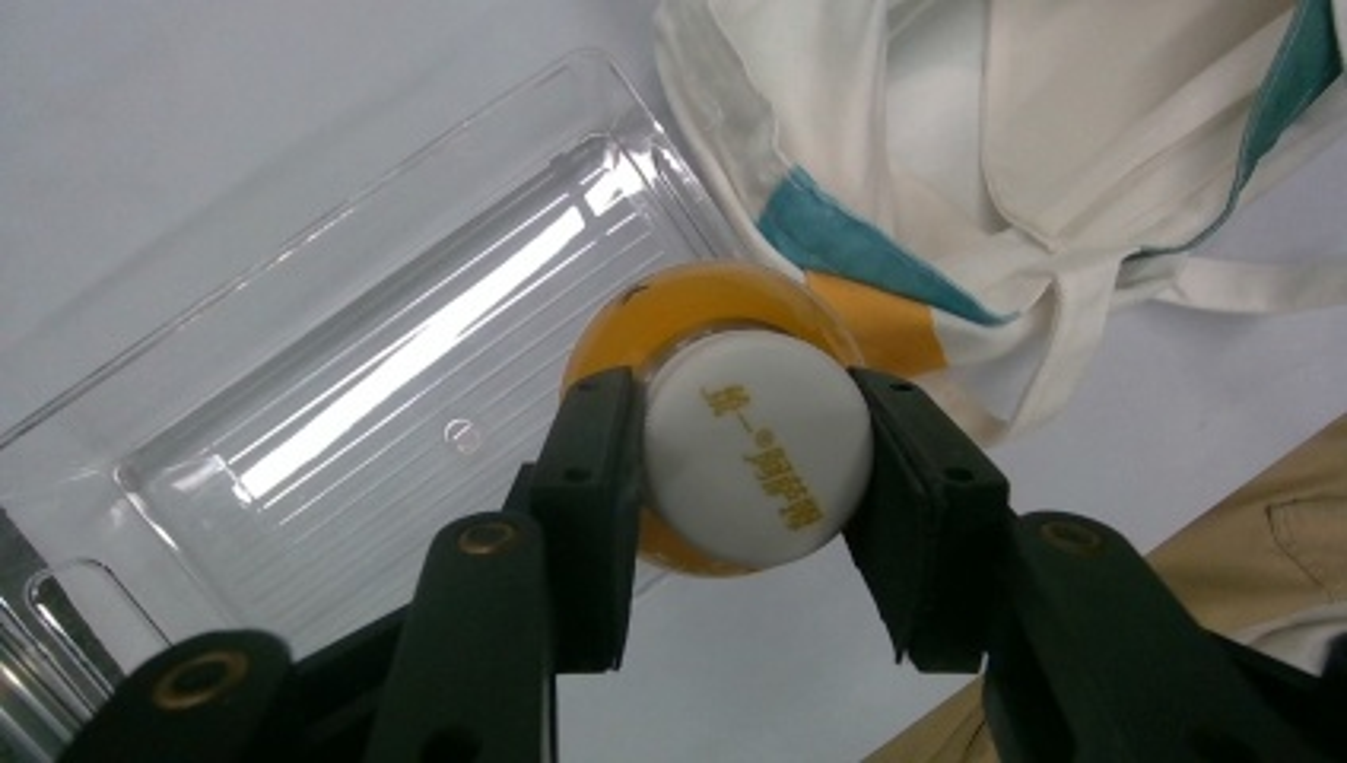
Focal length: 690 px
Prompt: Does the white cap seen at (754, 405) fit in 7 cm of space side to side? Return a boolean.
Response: true

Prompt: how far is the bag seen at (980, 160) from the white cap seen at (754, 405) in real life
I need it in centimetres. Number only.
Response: 26.6

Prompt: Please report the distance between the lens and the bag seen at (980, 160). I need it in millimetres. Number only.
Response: 303

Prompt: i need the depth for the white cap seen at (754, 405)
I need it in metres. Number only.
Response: 0.091

